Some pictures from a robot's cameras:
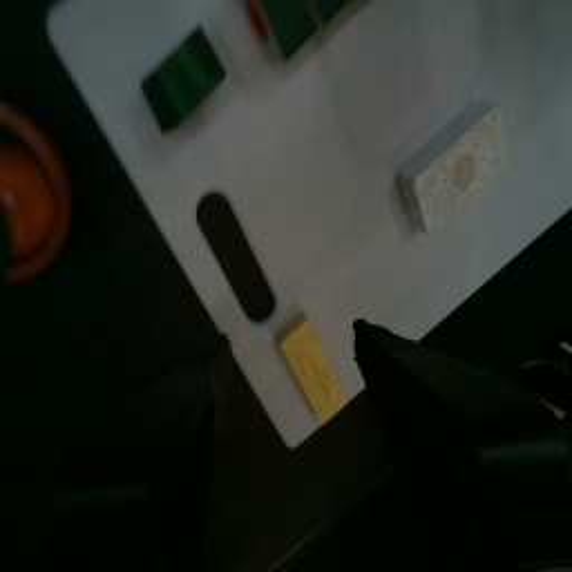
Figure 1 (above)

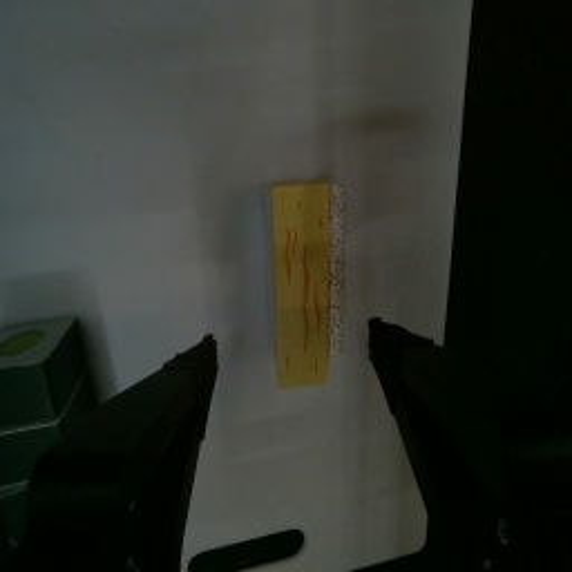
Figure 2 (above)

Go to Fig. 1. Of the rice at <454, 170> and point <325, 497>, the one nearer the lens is the rice at <454, 170>.
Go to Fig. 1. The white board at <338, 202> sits 0.24 m from the camera.
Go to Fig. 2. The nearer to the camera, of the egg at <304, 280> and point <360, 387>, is the egg at <304, 280>.
